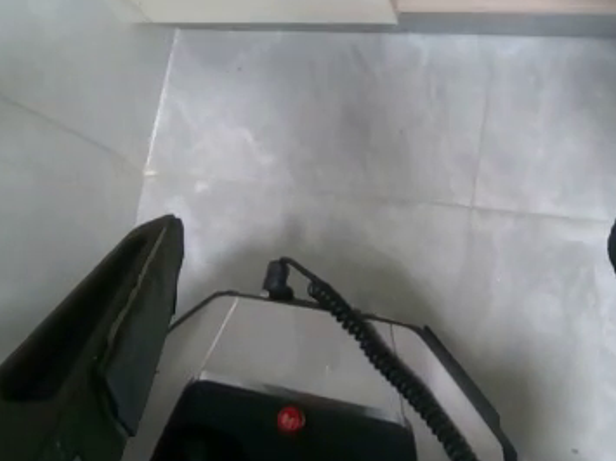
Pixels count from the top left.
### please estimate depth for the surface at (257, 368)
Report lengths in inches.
around 23.9 in

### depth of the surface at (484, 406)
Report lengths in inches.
around 21.3 in

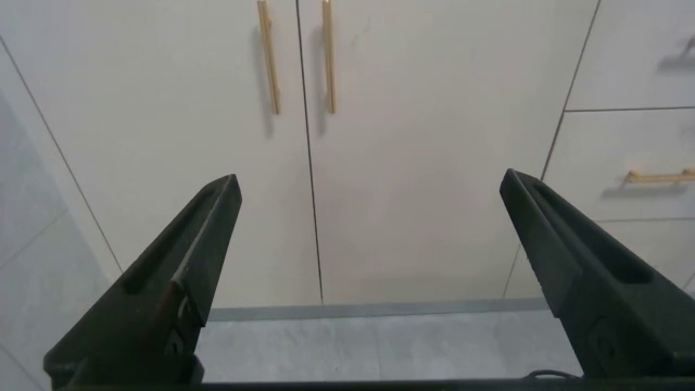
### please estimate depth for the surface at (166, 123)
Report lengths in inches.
around 21.1 in

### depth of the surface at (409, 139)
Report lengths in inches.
around 21.9 in

